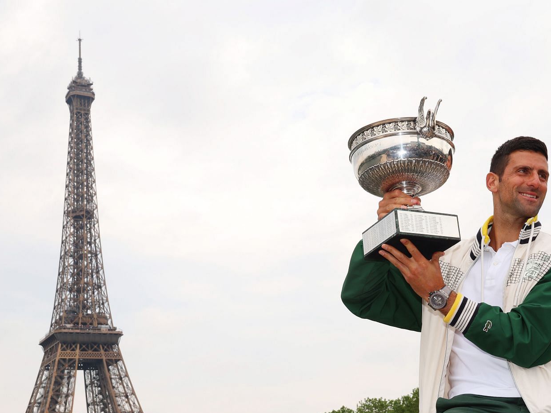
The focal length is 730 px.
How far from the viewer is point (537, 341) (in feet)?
10.2

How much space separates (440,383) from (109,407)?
54.6 meters

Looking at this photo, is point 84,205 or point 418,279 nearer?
point 418,279

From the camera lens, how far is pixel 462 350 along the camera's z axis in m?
3.55

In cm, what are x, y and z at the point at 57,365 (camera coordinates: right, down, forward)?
(-1634, 1194, 5508)

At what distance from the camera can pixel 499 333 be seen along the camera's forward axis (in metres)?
3.12

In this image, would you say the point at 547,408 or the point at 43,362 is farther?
the point at 43,362

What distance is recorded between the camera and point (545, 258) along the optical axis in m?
3.45

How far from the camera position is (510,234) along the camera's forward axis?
3817 mm

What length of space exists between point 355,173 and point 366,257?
0.67m

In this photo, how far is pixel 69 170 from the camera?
2565 inches

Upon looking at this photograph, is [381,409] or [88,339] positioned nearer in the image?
[381,409]

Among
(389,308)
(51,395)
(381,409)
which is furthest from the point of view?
(51,395)

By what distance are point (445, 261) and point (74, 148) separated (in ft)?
213

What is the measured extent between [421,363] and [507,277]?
610 mm

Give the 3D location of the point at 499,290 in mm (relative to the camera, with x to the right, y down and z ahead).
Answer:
(1124, 421, 3615)

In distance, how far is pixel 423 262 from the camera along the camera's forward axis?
3420 millimetres

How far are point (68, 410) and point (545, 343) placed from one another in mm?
55676

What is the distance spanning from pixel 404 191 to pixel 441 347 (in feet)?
3.05

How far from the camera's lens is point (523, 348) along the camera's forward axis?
310 cm

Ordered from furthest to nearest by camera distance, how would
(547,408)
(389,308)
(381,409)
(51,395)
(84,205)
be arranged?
(84,205), (51,395), (381,409), (389,308), (547,408)

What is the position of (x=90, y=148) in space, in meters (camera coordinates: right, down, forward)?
(-16.56, -5.22, 66.20)

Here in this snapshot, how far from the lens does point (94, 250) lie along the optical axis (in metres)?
62.8
